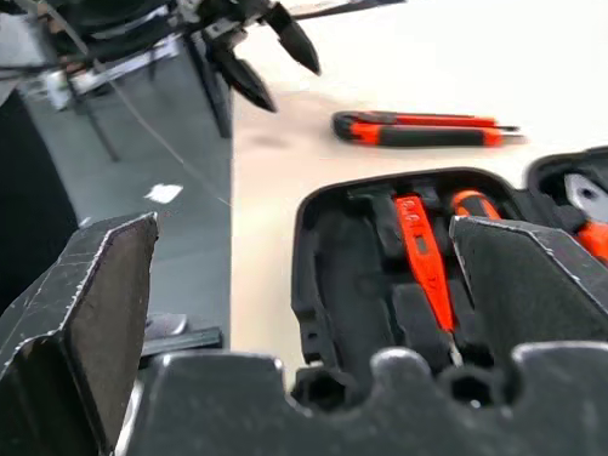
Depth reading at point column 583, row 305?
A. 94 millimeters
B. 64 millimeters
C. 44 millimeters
B. 64 millimeters
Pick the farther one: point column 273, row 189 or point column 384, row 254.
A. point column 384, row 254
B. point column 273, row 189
B. point column 273, row 189
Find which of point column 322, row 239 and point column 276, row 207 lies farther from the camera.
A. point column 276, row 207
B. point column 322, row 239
A. point column 276, row 207
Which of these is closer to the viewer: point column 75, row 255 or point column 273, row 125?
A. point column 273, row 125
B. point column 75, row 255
B. point column 75, row 255
